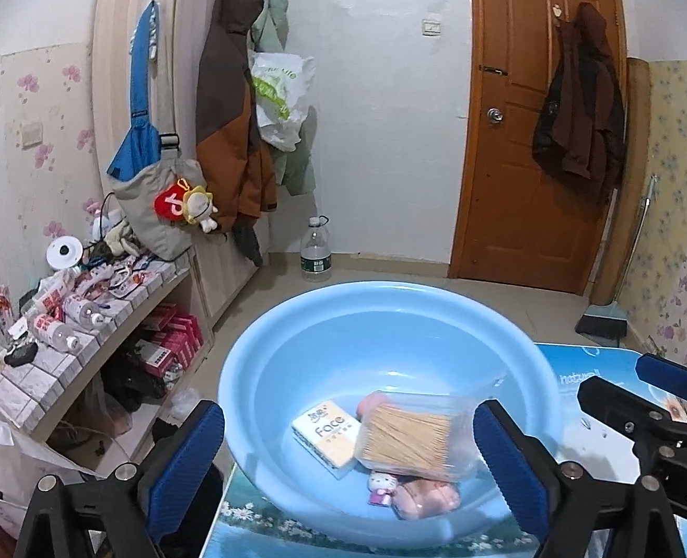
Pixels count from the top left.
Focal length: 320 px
distance camera the surface at (205, 446)
Measure in meters.
Answer:
about 0.09 m
farther from camera: the round light-blue plastic basin near (392, 335) or the wooden door near (527, 128)?
Answer:
the wooden door
Report the depth value at the cluttered tiled shelf near (83, 318). Measure in meters.
Answer:
about 0.59 m
What's the distance to the surface at (554, 237) from the camera position (meters)?
Answer:
about 1.47 m
Please report the distance between the lens and the surface at (506, 259). Measure in meters.
Answer:
about 1.59 m
